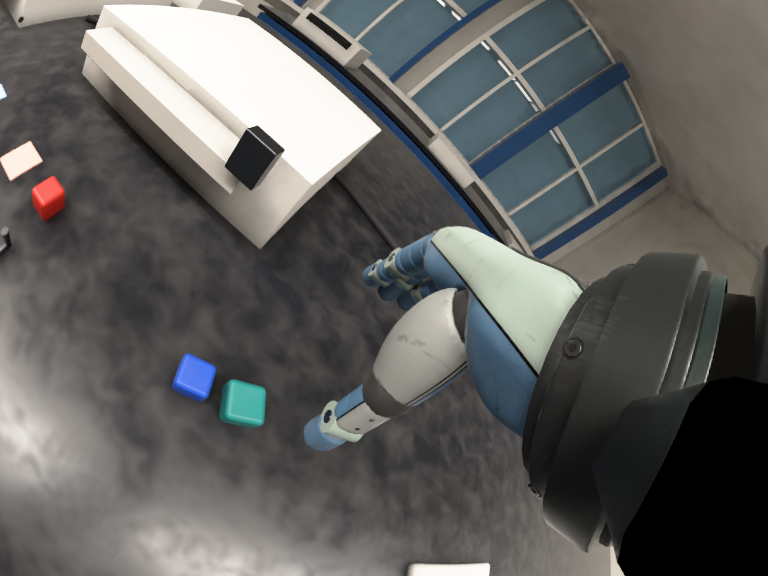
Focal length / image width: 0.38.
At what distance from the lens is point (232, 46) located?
33.2 centimetres

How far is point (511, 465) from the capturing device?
570 mm

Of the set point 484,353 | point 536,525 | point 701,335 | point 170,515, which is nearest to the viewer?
point 701,335

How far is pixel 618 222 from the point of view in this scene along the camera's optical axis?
3.219m

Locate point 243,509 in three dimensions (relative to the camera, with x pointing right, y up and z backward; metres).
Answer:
(-0.130, -0.205, -0.193)

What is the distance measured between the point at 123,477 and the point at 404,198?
91.1 centimetres

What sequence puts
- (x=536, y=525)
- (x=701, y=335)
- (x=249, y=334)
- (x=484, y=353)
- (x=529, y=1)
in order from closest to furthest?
(x=701, y=335), (x=484, y=353), (x=249, y=334), (x=536, y=525), (x=529, y=1)

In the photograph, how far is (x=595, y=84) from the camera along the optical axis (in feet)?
6.743

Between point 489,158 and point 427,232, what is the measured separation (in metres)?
2.642

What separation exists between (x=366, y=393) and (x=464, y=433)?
0.505 m

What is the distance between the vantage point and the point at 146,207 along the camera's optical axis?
259 millimetres

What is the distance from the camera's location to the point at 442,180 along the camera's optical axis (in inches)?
93.69

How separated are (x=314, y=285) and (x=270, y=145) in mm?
228

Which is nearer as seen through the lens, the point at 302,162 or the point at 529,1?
the point at 302,162

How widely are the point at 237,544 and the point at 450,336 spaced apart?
0.280m

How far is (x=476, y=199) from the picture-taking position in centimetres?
266.5

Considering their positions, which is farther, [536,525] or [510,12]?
[510,12]

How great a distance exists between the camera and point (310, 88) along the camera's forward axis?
0.462 metres

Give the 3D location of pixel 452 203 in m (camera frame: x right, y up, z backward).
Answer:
(0.335, 0.413, -1.360)

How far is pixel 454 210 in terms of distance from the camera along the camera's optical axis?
1311 millimetres

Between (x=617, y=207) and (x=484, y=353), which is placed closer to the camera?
(x=484, y=353)

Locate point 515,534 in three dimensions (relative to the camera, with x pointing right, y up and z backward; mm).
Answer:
(295, -553, -442)

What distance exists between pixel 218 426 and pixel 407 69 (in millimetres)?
3326
